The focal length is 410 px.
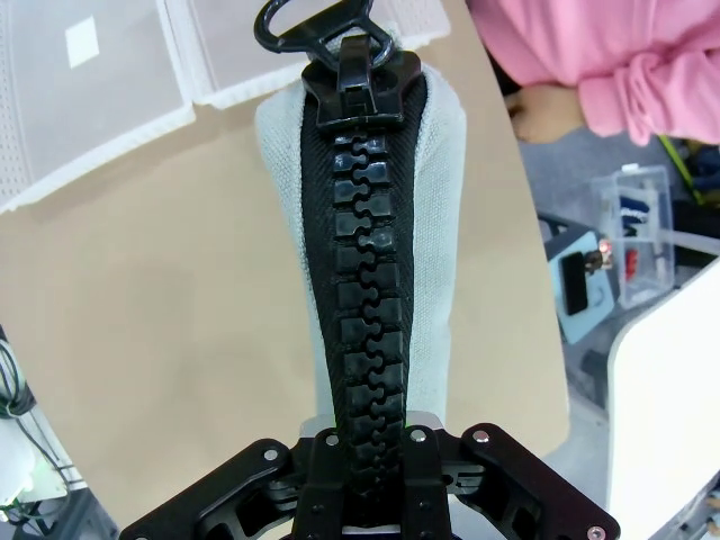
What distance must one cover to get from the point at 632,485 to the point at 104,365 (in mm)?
823

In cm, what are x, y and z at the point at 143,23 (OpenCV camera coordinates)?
(-21.2, -24.9, 30.3)

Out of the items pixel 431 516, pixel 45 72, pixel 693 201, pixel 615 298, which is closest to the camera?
pixel 431 516

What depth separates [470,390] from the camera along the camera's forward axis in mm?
433

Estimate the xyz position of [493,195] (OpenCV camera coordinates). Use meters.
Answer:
(0.136, -0.085, 0.398)

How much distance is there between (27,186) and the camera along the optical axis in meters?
0.303

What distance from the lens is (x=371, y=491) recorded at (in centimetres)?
9.3

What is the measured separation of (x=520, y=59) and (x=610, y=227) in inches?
49.06

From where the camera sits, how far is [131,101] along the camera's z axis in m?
0.317

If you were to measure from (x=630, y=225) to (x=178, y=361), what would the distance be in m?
1.659

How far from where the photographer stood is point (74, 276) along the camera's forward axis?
1.100 feet

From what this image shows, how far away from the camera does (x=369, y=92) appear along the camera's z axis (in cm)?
9.1

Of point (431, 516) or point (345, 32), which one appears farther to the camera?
point (345, 32)

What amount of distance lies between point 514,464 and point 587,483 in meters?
2.201

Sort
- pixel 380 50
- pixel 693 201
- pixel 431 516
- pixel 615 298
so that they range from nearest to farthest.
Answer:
1. pixel 431 516
2. pixel 380 50
3. pixel 615 298
4. pixel 693 201

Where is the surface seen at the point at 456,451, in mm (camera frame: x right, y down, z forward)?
(26, 47, 102)

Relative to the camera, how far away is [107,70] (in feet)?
1.002

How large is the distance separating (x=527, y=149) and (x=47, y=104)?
55.70 inches

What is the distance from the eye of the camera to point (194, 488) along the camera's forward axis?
8.5cm

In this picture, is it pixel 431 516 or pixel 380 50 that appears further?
pixel 380 50

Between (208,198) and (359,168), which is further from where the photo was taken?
(208,198)

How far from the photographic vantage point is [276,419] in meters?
0.397

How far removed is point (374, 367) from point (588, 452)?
207.7cm
